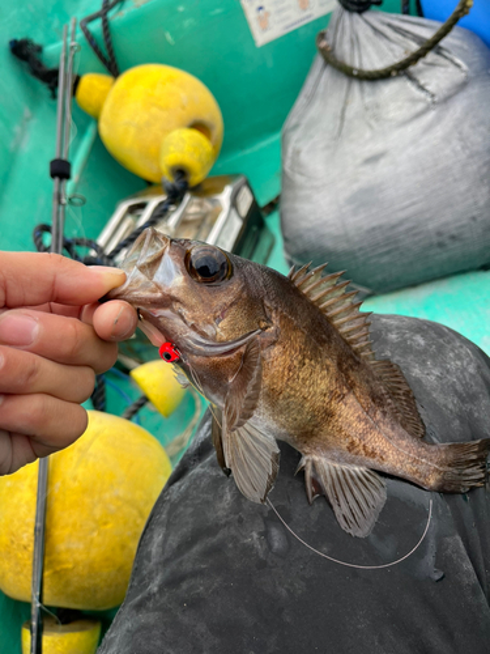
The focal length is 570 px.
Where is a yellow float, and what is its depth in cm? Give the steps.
Location: (156, 120)
Edges: (80, 81), (218, 153)
Size in pixels = √((218 − 80)² + (153 − 81)²) = 156 px
Real size ≈ 26.0 cm
Distance from the camera = focal length × real size ÷ size in pixels = 570 × 26.0 ÷ 156 = 95.0 cm
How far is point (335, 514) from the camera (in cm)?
45.2
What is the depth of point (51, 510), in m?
0.571
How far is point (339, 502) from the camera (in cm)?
45.0
